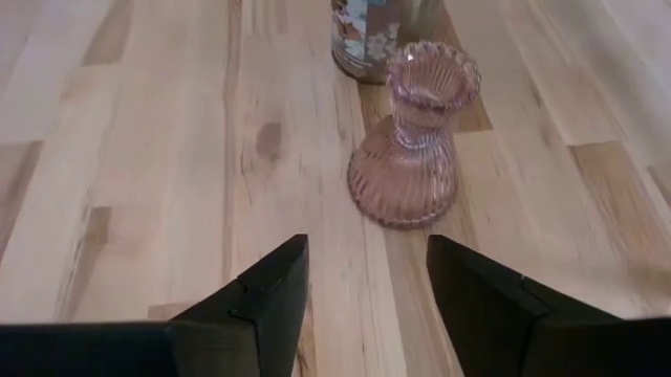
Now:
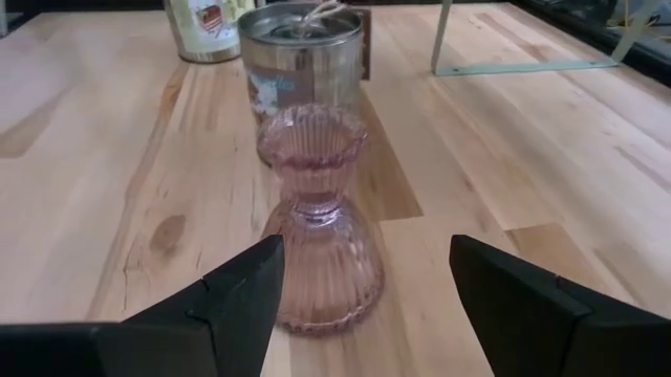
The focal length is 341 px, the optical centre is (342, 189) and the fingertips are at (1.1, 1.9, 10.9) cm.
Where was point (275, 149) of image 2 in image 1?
[396, 85]
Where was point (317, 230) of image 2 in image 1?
[415, 153]
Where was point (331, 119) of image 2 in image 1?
[446, 58]
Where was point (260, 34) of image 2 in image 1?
out of view
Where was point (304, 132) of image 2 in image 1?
[421, 69]
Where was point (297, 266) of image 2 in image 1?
[392, 178]
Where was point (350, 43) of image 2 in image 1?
out of view
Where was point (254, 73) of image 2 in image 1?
out of view
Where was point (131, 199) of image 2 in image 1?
[229, 105]
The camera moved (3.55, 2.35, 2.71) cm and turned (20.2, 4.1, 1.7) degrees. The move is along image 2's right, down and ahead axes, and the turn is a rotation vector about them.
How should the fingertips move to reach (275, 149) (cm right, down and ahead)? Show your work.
In image 1: (396, 85)
Lens distortion: small
With the camera's turn undone = (396, 85) rotated by (-20.2, -4.1, -1.7) degrees = (368, 208)
Disparity in x = 368 - 275 = 93 px
Pixels from centre = 368 - 342 = 26 px
Depth = (focal length × move right - pixels from centre × move ahead) / disparity = (341 × 3.55 - 26 × 2.71) / 93 = (1210.55 - 70.46) / 93 = 1140.09 / 93 = 12.3 cm
Right of the camera = (x - centre x) × depth / focal length = (275 - 342) × 12.3 / 341 = -2.4 cm
Down from the camera = (y - centre y) × depth / focal length = (149 - 189) × 12.3 / 341 = -1.4 cm
Offset = (right, down, depth) - fingertips = (-2.4, -1.4, 12.3) - (1.1, 1.9, 10.9) = (-3.5, -3.3, 1.4) cm
Between the fingers? no
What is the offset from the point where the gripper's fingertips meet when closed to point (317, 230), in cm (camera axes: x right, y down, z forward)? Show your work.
In image 1: (415, 153)
Lens distortion: small
With the camera's turn undone = (415, 153) rotated by (-20.2, -4.1, -1.7) degrees = (392, 273)
Disparity in x = 392 - 317 = 75 px
Pixels from centre = 392 - 342 = 50 px
Depth = (focal length × move right - pixels from centre × move ahead) / disparity = (341 × 3.55 - 50 × 2.71) / 75 = (1210.55 - 135.5) / 75 = 1075.05 / 75 = 14.3 cm
Right of the camera = (x - centre x) × depth / focal length = (317 - 342) × 14.3 / 341 = -1.0 cm
Down from the camera = (y - centre y) × depth / focal length = (230 - 189) × 14.3 / 341 = 1.7 cm
Offset = (right, down, depth) - fingertips = (-1.0, 1.7, 14.3) - (1.1, 1.9, 10.9) = (-2.1, -0.2, 3.4) cm
Between the fingers? no
